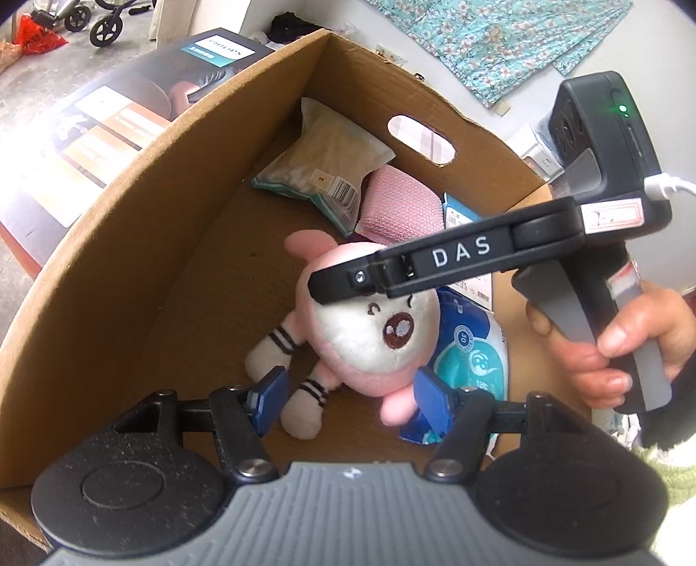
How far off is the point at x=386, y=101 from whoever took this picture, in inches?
approximately 11 in
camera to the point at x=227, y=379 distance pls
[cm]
approximately 19 cm
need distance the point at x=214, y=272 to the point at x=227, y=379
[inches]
approximately 3 in
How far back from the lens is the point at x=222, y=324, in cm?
approximately 20 cm
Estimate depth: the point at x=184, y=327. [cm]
approximately 19 cm
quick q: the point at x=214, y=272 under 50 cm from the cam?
yes
